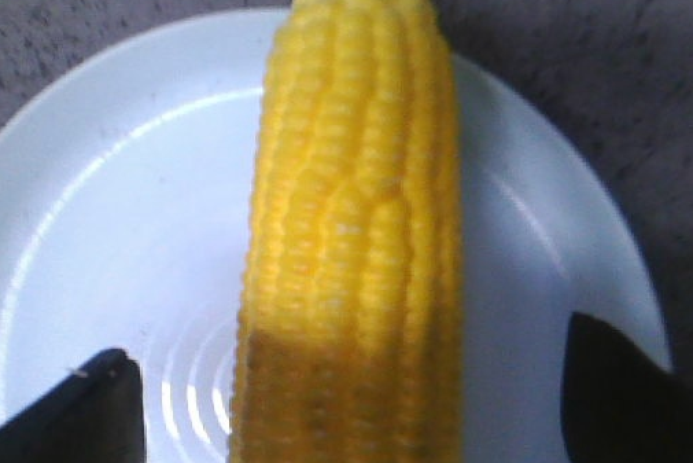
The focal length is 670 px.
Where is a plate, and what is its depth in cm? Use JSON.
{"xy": [91, 234], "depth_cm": 18.3}
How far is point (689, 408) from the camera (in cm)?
8.7
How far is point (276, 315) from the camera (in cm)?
12.4
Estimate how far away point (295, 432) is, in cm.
12.0
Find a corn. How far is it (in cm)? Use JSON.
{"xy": [343, 440], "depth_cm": 11.9}
